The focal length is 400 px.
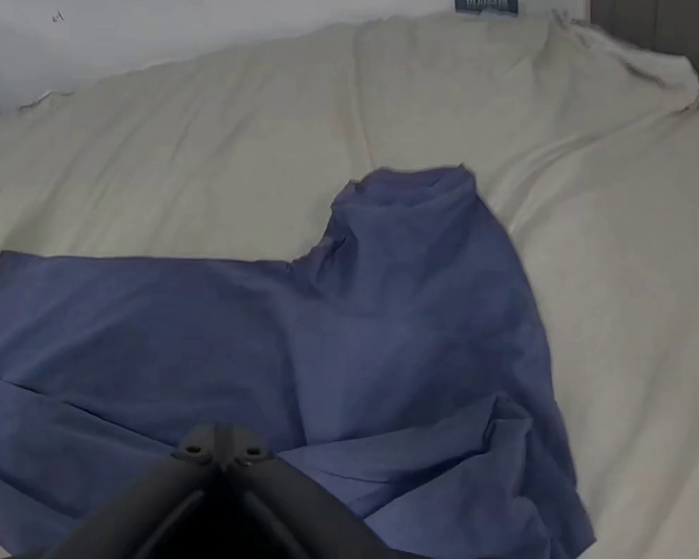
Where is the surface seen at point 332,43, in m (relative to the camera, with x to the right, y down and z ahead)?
(-0.008, -0.504, 0.765)

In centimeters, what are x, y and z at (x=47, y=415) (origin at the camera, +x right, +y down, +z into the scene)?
(-25.5, 12.9, 26.5)

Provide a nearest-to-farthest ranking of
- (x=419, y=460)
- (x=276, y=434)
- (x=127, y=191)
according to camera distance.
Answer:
(x=419, y=460), (x=276, y=434), (x=127, y=191)

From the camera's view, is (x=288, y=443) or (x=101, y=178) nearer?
(x=288, y=443)

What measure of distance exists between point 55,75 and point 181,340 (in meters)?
1.346

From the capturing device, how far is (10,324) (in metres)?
0.336

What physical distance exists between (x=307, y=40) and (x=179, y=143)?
0.456m

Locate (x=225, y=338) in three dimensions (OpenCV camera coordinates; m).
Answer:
(-0.101, 0.050, 0.316)

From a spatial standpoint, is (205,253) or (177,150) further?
(177,150)

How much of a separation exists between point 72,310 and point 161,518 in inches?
15.12

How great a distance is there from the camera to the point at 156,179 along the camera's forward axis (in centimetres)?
48.4

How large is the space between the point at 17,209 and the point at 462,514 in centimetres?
72.8

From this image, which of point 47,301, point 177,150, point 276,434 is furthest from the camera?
point 177,150

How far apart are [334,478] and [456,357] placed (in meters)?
0.120

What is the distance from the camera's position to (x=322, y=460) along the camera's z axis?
240 millimetres

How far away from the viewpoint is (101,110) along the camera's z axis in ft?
2.403

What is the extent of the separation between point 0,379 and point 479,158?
22.63 inches

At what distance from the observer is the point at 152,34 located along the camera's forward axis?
0.928 metres

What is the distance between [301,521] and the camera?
6.5cm

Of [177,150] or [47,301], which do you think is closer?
[47,301]

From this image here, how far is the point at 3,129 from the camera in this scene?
32.70 inches

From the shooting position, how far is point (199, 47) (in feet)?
3.185

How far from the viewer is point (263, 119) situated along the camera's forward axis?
555mm
